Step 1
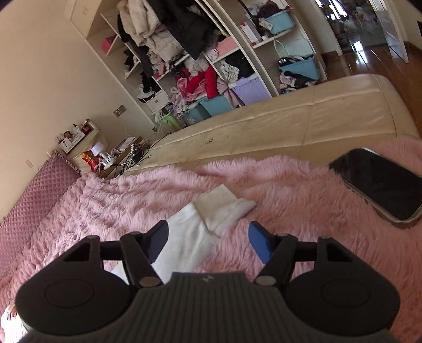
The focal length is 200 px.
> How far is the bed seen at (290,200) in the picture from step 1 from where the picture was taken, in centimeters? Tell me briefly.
Roughly 21.3 cm.
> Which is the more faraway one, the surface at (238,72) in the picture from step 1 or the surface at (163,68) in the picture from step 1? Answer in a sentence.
The surface at (163,68) in the picture from step 1 is deeper.
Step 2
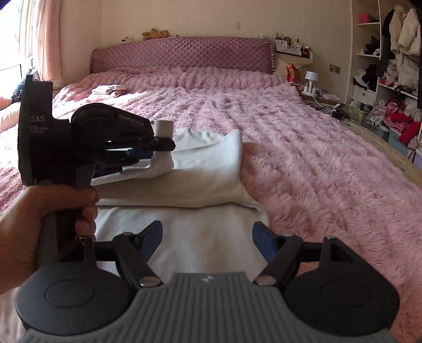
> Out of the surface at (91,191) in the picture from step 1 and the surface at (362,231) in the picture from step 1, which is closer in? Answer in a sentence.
The nearer one is the surface at (362,231) in the picture from step 1.
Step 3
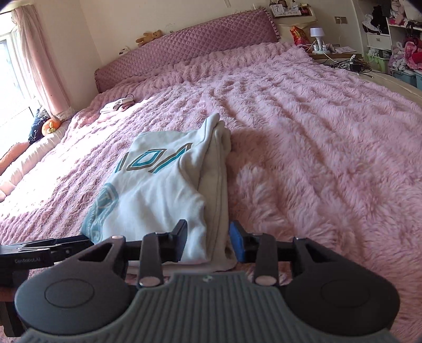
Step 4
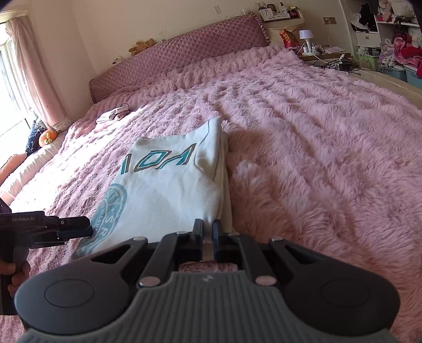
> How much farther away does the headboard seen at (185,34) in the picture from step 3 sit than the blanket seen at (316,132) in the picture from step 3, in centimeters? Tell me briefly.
Looks like 127.3 cm.
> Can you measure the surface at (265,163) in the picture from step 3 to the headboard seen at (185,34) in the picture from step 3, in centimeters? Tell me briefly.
Somewhere around 190.8 cm.
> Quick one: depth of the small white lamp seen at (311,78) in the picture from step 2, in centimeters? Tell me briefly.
Approximately 124.1 cm.
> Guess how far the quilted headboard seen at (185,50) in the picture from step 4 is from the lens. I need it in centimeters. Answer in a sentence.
That's 163.8 cm.
